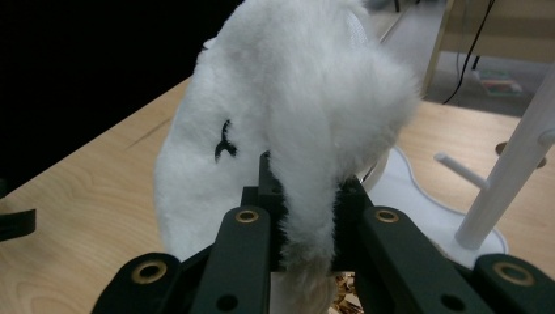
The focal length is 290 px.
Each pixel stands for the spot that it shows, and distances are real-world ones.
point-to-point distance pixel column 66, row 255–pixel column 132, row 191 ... 9 cm
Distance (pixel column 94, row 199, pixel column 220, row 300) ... 36 cm
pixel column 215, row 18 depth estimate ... 140 cm
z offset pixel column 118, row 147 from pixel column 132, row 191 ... 7 cm
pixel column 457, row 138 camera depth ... 37 cm
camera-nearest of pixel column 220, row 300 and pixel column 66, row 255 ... pixel column 220, row 300
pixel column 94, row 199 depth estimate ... 34 cm
